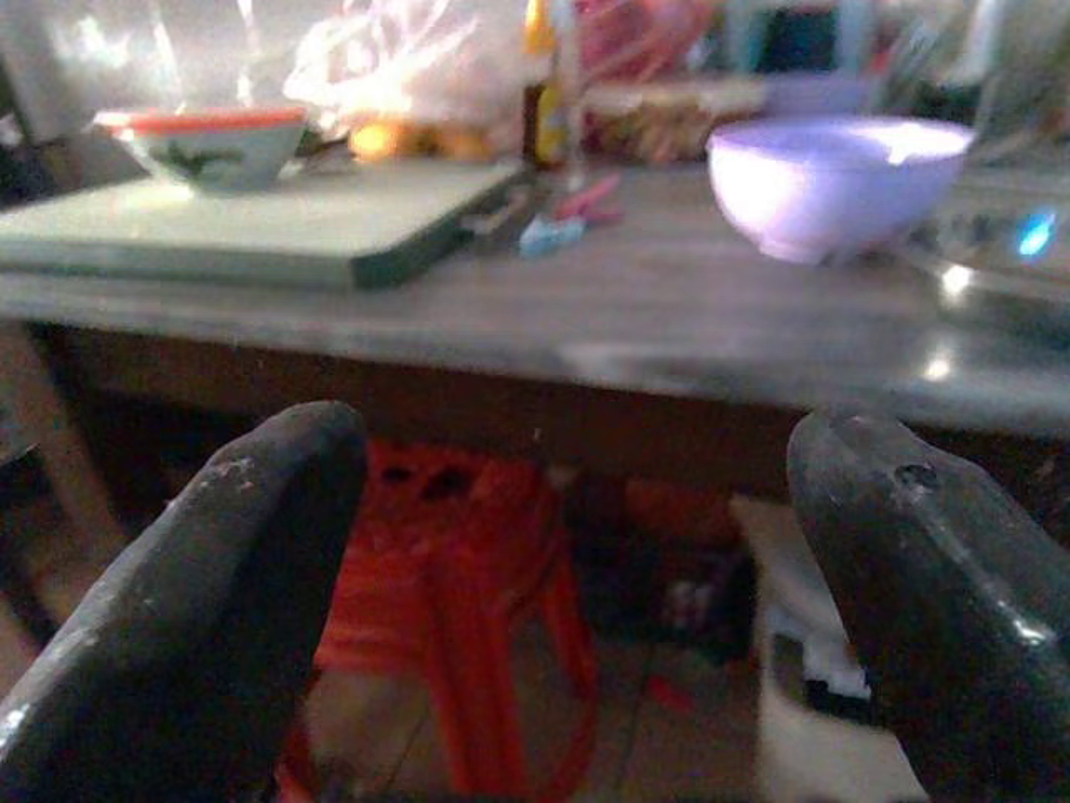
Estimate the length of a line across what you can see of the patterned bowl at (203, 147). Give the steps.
Physical size ≈ 5.8 cm
Endpoints: (202, 108), (204, 187)
Apparent size = sqrt((204 - 202)^2 + (187 - 108)^2) = 79 px
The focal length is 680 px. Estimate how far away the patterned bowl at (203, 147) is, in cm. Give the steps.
Distance from the camera = focal length * physical size / apparent size = 680 * 5.8 / 79 = 49.9 cm
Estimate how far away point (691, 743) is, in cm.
85.9
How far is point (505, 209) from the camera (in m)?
0.52
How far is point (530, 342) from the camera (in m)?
0.33
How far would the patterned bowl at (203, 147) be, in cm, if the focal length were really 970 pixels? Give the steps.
Distance from the camera = focal length * physical size / apparent size = 970 * 5.8 / 79 = 71.2 cm
